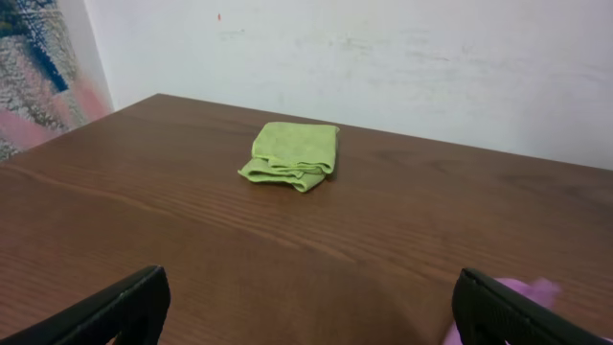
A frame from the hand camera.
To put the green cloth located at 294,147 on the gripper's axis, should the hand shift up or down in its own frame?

Down

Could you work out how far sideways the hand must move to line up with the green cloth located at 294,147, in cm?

Left 2.2 centimeters

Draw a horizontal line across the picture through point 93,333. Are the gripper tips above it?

Yes

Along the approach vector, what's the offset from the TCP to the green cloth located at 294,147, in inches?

Around 13.8 inches

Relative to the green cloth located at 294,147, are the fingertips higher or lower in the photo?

Lower

